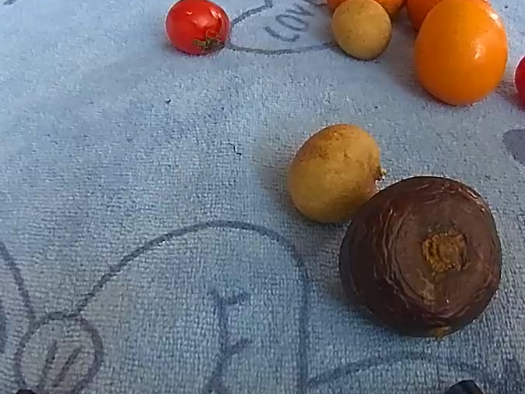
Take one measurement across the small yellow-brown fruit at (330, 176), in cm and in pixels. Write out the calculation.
Actual size ≈ 2.9 cm
Edge pixels: (297, 209), (370, 137)
Size in the image = sqrt((370 - 297)^2 + (209 - 137)^2) = 103 px
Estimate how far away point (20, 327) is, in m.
0.12
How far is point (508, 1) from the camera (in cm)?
21.4
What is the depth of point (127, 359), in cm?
11.6
